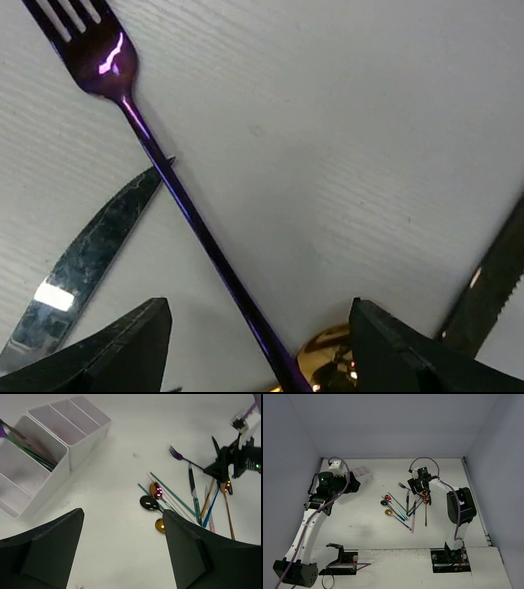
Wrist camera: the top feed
To be in line with the gold spoon at (325, 357), the fingertips should slide 3 centimetres to the right.
In this image, the purple fork at (181, 196) sits on the gripper's left.
The remaining forward travel before the fingers are even with the purple fork at (181, 196) is 4 centimetres.
The gold spoon at (325, 357) has a depth from the camera of 18 centimetres.
